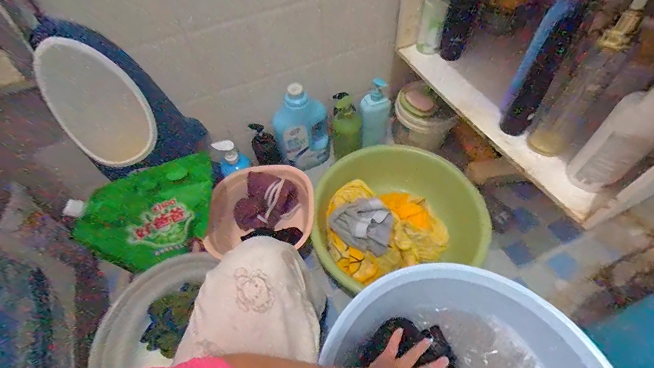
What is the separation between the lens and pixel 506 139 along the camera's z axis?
58.5 centimetres

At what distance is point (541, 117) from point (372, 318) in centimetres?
45.2

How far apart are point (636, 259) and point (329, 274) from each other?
756 millimetres

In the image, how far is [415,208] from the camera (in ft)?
2.545

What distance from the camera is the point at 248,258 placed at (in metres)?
0.379

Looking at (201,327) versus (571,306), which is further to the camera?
(571,306)

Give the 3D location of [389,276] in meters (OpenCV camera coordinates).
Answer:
(0.100, 0.147, 0.489)

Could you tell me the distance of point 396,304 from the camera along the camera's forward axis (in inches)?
20.34

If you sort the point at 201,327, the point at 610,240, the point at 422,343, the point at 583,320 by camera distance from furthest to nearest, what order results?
the point at 610,240 → the point at 583,320 → the point at 422,343 → the point at 201,327

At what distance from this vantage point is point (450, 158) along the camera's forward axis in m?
0.902

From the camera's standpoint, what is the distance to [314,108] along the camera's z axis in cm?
80.5

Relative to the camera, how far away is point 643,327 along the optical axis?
67.4 centimetres

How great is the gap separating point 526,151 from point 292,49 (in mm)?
551

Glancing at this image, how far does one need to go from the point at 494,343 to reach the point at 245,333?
1.302ft

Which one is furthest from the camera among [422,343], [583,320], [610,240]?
[610,240]

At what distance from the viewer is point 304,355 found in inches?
15.71

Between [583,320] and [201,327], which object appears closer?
[201,327]

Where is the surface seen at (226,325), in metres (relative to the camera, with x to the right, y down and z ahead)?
(-0.118, 0.165, 0.362)

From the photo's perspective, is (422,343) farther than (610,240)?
No

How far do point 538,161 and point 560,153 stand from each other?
4.4cm

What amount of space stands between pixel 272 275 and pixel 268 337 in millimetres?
72

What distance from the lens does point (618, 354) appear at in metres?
0.678

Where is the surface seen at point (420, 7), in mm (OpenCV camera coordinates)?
(212, -401, 703)
